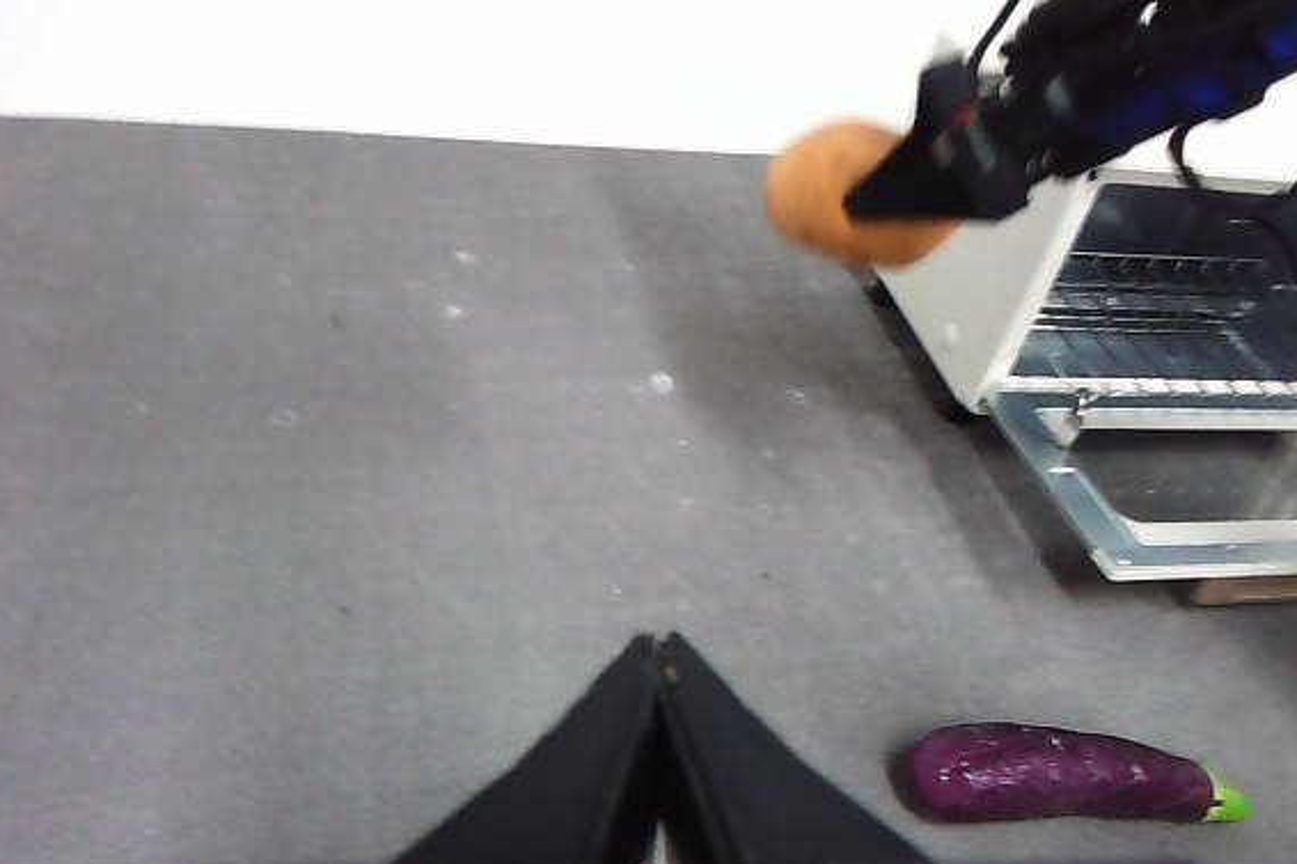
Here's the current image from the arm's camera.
- Can you measure the eggplant located at (1052, 773) to the potato located at (846, 186)? No need to be exact.
- Looks like 28 centimeters.
- I'd like to know the width of the eggplant. No need to be exact.
- Around 4 centimeters across.
- In the real world, how long is the eggplant? No need to be exact.
- It's about 15 centimeters long.
